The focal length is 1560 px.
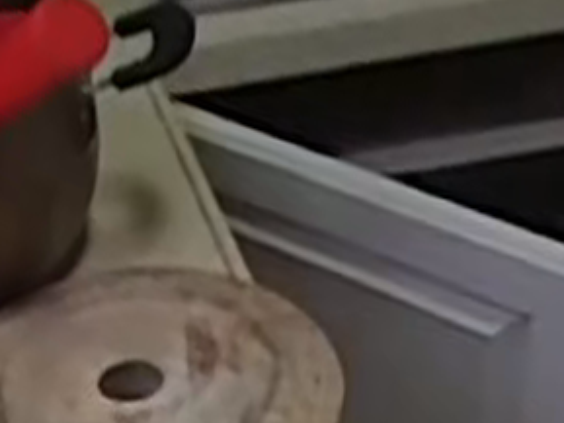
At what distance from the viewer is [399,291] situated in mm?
1200

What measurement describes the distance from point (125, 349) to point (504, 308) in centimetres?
38.0

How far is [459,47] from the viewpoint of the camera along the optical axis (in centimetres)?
139.2

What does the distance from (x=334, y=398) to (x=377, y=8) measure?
63.2 cm

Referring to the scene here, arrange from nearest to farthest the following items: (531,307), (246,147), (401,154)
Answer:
(531,307)
(246,147)
(401,154)

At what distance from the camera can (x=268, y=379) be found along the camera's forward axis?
2.672 feet

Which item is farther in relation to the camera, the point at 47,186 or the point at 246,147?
the point at 246,147

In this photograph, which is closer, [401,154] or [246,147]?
[246,147]

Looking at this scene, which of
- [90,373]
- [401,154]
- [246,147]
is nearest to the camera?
[90,373]

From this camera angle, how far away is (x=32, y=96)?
0.81 meters

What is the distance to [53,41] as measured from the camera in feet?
2.49

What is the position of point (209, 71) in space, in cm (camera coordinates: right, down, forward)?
(-6.7, -13.0, 145.5)

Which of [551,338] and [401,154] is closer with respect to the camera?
[551,338]

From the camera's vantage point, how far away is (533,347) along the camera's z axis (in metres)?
1.17

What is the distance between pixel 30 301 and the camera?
88.2cm

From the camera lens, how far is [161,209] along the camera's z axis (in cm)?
101.9

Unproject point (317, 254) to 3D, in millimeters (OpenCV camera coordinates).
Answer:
(27, 34, 1239)

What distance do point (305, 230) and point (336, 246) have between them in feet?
0.10

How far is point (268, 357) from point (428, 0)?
1.944ft

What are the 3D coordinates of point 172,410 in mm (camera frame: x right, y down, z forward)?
(-56, 102, 799)

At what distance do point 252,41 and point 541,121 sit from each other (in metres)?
0.32

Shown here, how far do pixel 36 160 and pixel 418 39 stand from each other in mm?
547

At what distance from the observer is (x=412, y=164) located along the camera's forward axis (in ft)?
5.22
